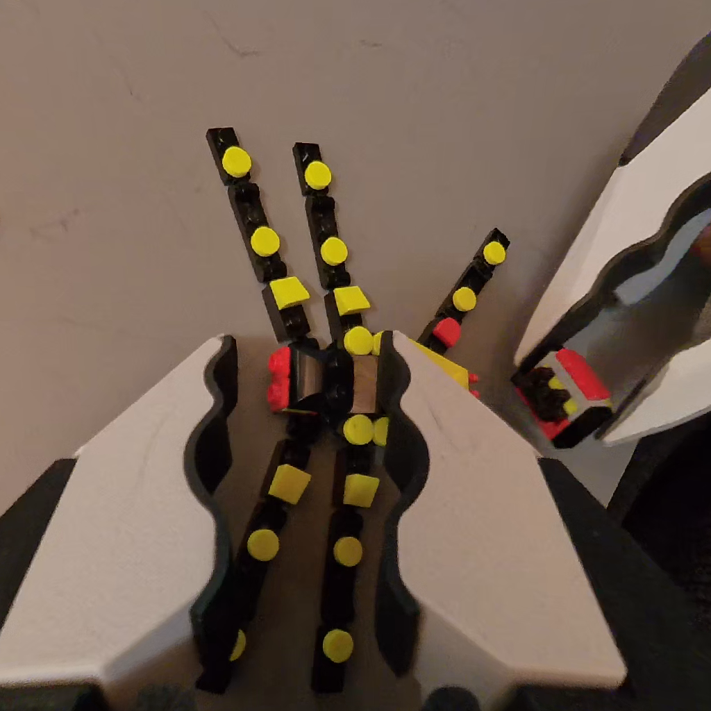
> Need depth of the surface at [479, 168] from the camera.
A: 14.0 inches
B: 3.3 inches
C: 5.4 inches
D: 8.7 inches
D
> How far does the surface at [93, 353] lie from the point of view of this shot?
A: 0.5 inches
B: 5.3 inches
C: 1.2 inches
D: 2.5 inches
B
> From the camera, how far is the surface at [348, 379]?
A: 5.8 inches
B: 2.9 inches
A
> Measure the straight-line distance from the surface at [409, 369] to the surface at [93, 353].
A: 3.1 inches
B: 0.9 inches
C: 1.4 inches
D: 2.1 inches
A
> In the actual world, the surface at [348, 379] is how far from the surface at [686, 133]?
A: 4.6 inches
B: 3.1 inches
A
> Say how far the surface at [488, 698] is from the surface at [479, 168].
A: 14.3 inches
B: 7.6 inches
B
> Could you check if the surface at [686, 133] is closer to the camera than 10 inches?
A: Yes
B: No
A
